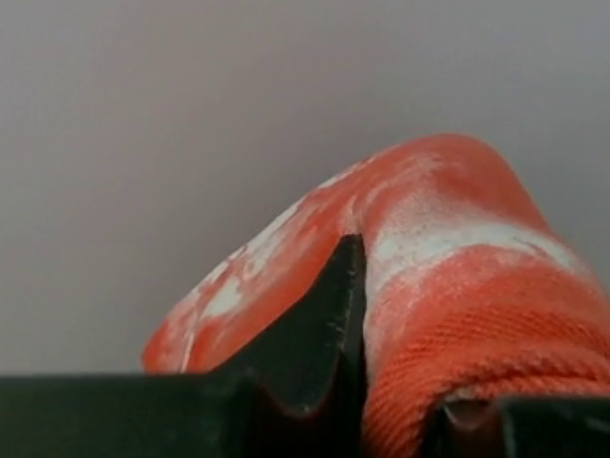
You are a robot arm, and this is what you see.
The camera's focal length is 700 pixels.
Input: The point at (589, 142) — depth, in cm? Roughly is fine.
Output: 40 cm
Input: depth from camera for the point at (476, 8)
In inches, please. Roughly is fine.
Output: 12 in
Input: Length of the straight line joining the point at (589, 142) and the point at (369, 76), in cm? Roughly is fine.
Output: 17 cm
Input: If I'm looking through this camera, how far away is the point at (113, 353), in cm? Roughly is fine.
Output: 34 cm
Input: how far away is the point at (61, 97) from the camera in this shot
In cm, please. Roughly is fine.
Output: 26 cm
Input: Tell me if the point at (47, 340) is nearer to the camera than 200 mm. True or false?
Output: false
